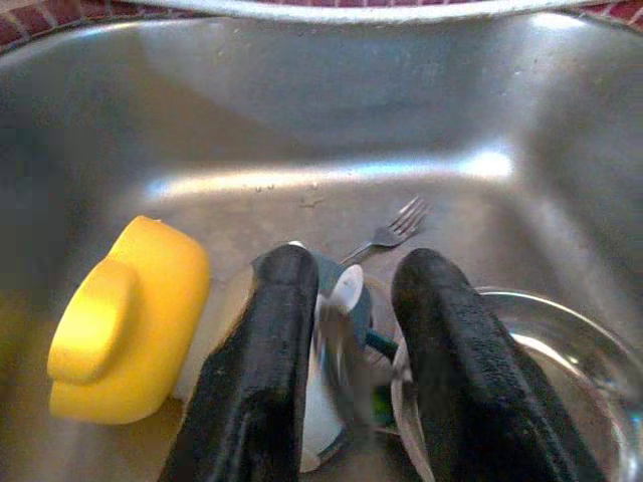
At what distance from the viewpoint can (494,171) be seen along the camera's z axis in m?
0.352

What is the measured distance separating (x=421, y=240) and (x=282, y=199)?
121 millimetres

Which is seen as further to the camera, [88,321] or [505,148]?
[505,148]

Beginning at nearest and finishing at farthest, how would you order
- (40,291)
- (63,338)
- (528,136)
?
(63,338) → (40,291) → (528,136)

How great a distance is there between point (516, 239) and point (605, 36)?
14.9 cm

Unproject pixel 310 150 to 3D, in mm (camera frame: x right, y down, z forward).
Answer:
(-12, -74, 341)

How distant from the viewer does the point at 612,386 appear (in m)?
0.223

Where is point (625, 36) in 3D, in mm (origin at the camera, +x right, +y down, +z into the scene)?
(191, -128, 256)

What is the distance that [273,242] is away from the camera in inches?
12.76

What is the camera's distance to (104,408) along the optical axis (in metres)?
0.165

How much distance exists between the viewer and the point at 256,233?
0.329 meters

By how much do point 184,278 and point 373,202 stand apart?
0.201m

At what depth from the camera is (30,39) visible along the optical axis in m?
0.237

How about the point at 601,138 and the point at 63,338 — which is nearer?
the point at 63,338

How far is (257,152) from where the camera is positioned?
13.30 inches

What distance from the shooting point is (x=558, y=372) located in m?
0.247

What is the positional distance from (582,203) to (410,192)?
0.426 feet
